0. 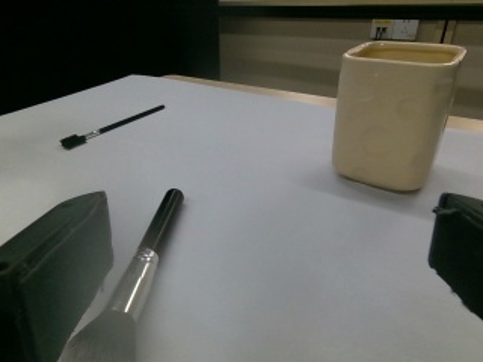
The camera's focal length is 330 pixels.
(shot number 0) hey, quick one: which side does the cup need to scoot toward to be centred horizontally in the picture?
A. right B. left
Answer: B.
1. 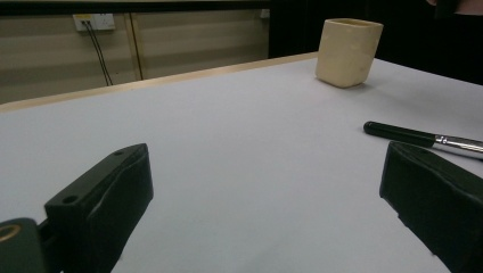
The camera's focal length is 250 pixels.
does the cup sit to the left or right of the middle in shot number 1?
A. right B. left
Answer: A.
